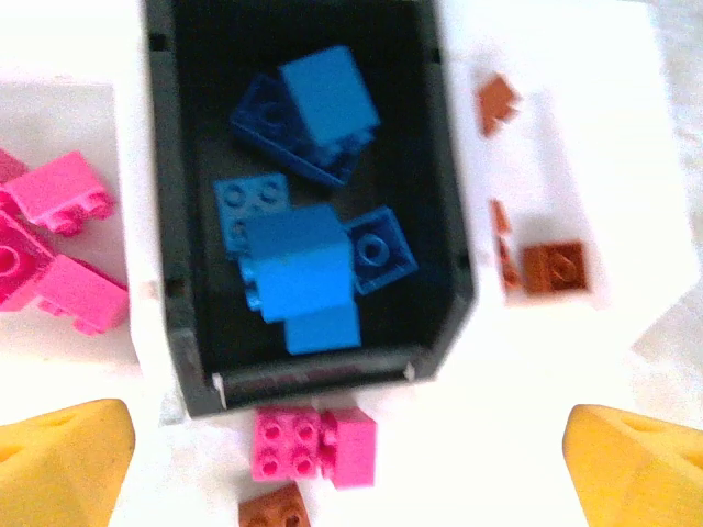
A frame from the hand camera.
Query: Which side, left or right, should the arm veer to avoid clipping the magenta brick at (25,253)?
Result: Right.
Query: Suppose the pink brick at (77,291) and a cup placed at the exact middle of the image trade positions. Which way does the cup travel, right or left?
Result: Left.
Query: If only the right half of the picture were blacked out, would the pink lego at (62,192) be mostly blacked out too?
Result: No.
